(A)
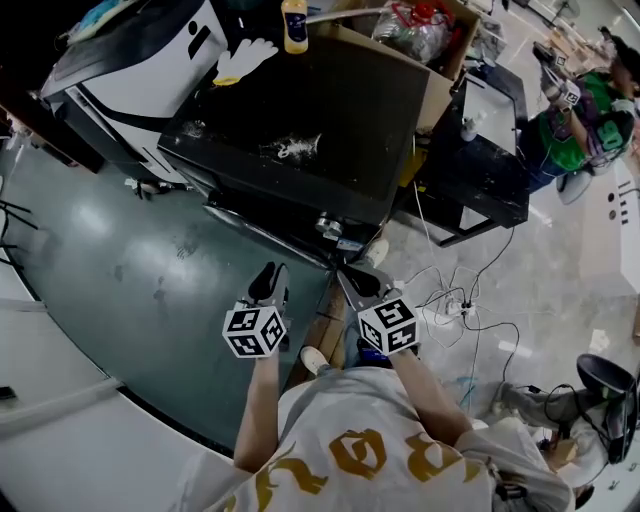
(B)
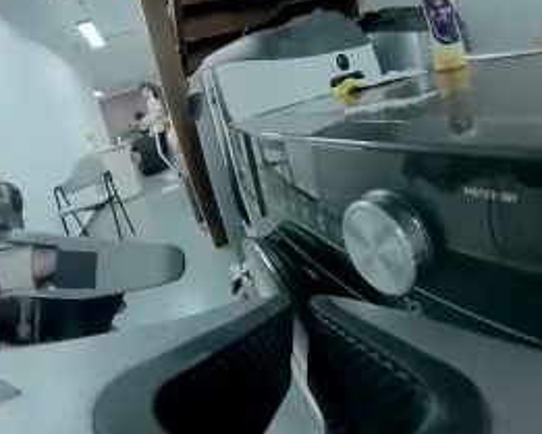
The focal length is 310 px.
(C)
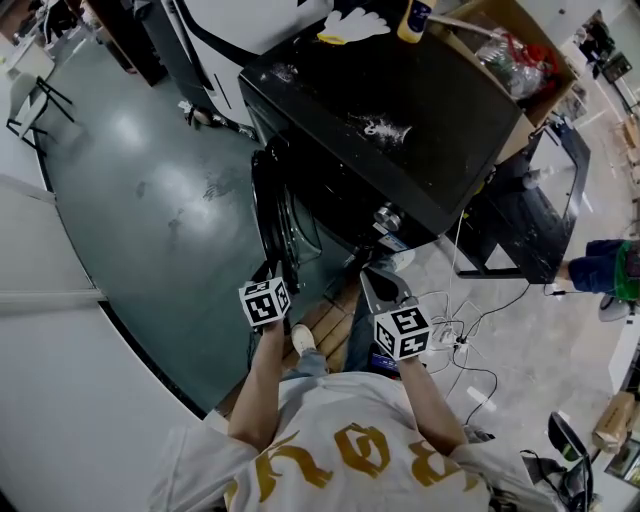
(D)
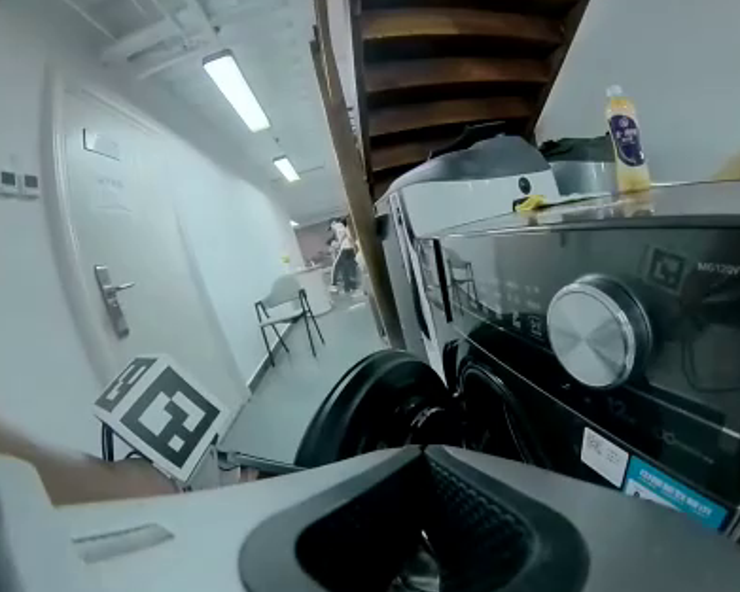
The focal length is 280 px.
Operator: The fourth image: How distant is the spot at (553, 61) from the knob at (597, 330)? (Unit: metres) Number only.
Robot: 1.95
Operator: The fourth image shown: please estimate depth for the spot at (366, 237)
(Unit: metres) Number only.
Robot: 1.82
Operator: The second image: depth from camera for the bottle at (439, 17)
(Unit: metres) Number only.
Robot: 0.45
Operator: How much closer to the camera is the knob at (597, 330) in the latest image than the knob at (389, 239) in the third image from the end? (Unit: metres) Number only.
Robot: 0.05
